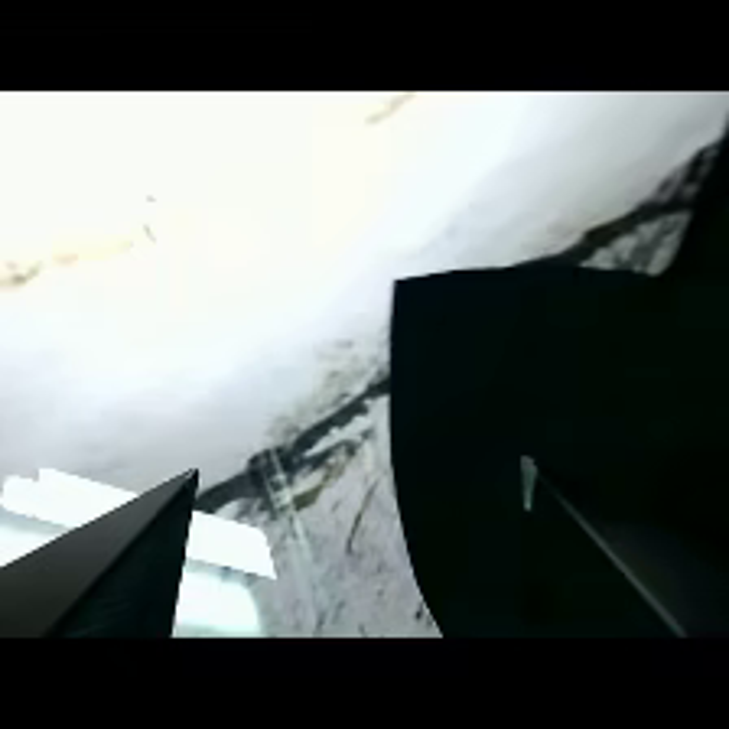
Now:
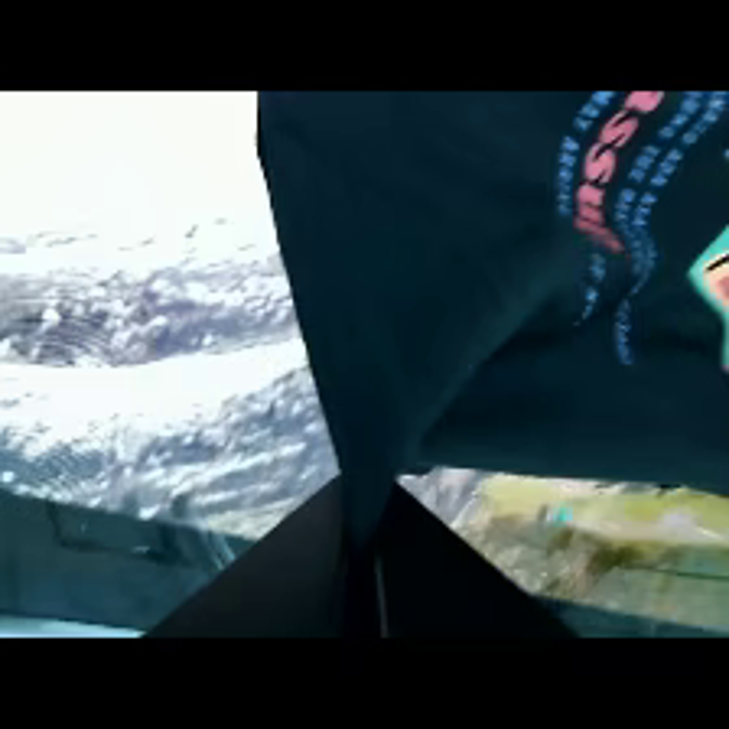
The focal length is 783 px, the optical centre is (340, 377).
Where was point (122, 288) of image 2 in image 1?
[227, 454]
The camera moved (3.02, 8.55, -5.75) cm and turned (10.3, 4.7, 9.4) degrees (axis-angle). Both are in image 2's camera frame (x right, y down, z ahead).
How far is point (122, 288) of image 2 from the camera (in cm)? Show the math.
Match in image 1: (227, 454)
Lens distortion: small
Without the rotation = (227, 454) rotated by (-10.3, -4.7, -9.4) degrees = (182, 626)
Disparity in y = 626 - 288 = 338 px
Pixels from centre = 626 - 377 = 249 px
Depth = (focal length * move down - pixels from centre * move ahead) / disparity = (783 * 8.55 - 249 * (-5.75)) / 338 = (6694.65 - (-1431.75)) / 338 = 8126.4 / 338 = 24.0 cm
